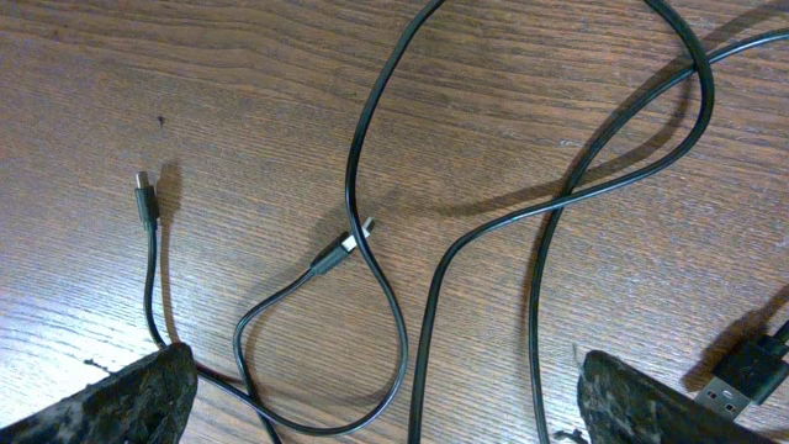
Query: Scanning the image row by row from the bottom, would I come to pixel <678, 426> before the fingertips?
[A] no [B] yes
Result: B
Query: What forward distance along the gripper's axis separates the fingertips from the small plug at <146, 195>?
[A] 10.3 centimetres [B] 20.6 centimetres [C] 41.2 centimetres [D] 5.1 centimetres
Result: A
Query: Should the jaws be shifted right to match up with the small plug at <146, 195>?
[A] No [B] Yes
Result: A
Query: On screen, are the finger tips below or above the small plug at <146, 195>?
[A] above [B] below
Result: B
